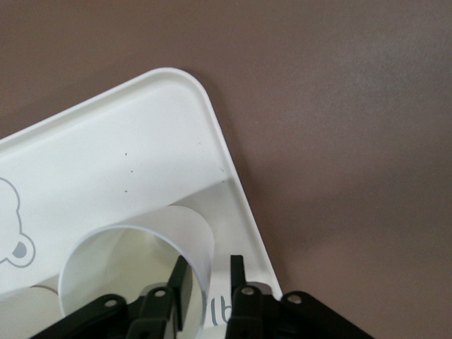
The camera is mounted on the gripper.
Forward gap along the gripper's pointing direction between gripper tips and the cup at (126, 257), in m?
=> 0.027 m
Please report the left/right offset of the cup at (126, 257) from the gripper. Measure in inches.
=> left 2.4 in
